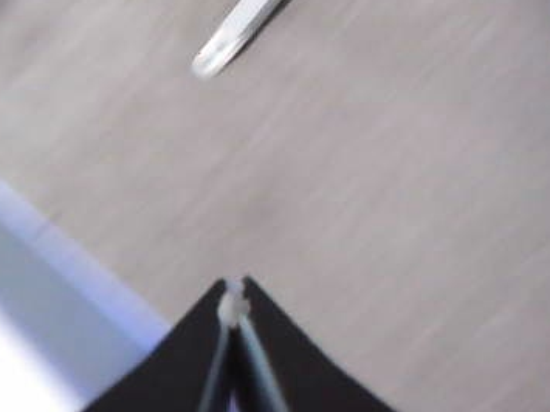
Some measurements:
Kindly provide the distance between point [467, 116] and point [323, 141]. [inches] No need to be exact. About 3 in
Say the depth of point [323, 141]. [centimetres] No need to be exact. About 38 cm
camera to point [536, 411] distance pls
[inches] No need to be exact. About 12 in
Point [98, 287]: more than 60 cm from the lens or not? Nope
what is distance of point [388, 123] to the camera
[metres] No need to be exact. About 0.37 m
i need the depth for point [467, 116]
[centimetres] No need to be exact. About 36 cm
